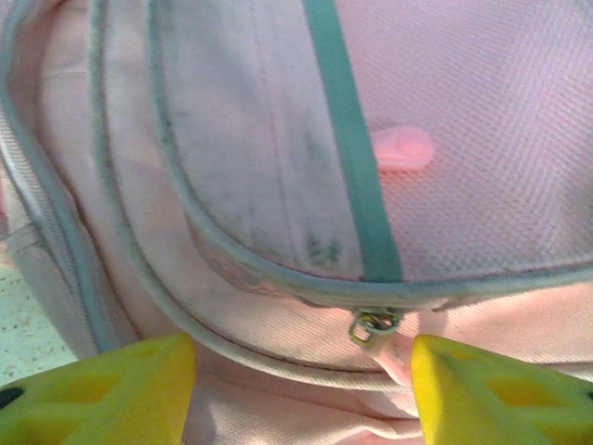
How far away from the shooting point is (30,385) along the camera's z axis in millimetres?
65

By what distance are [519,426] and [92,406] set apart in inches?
2.68

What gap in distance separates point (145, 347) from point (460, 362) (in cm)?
6.9

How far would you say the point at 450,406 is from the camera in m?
0.070

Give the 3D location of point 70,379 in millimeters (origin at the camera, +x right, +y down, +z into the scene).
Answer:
(-44, 30, 69)

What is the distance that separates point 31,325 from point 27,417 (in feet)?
0.515

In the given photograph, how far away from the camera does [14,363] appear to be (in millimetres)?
178

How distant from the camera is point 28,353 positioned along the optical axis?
18.0 cm

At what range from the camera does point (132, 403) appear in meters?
0.063

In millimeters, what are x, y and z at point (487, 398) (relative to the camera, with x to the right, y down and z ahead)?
(33, 30, 61)

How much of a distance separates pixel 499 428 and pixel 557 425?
0.036ft

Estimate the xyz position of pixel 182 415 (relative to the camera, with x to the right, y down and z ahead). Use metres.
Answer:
(-0.028, 0.047, 0.087)

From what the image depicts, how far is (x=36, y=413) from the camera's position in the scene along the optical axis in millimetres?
58

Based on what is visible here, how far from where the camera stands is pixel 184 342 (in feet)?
0.288

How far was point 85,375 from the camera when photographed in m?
0.071

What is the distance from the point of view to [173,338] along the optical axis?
85 millimetres
